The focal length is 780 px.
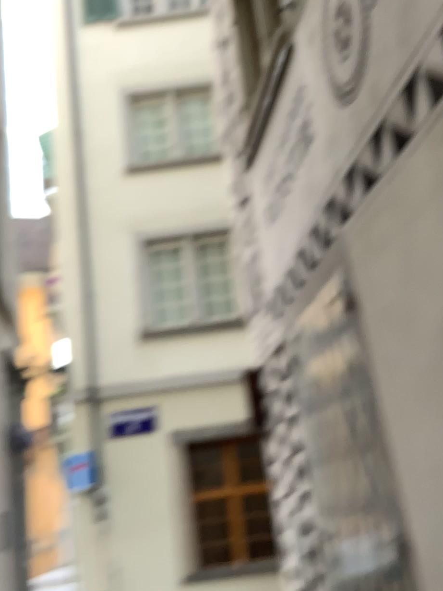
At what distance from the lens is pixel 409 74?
2926mm

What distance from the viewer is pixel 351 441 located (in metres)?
4.09

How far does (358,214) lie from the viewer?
3.72 meters

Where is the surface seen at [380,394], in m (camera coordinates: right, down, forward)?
(0.74, 0.46, 3.61)

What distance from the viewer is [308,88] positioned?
4.25m

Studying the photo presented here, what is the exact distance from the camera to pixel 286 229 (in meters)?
4.84

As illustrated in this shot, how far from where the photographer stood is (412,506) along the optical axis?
3359mm

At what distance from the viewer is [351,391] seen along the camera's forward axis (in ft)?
13.1

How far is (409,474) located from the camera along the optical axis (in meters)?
3.36

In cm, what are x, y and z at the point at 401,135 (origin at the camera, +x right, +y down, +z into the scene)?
(74, -65, 313)

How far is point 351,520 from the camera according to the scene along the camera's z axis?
419 cm

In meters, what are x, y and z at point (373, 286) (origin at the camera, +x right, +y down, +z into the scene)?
(0.70, -0.04, 3.58)
